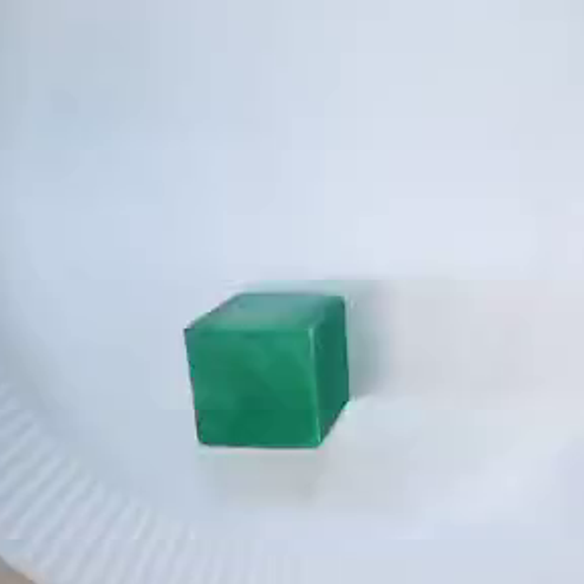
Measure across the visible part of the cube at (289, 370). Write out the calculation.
Real size ≈ 3.2 cm
Edges: (189, 370), (349, 370)
Size in the image = 349 - 189 = 160 px
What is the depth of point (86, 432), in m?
0.155
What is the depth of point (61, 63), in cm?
13.0
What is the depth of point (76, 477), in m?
0.158
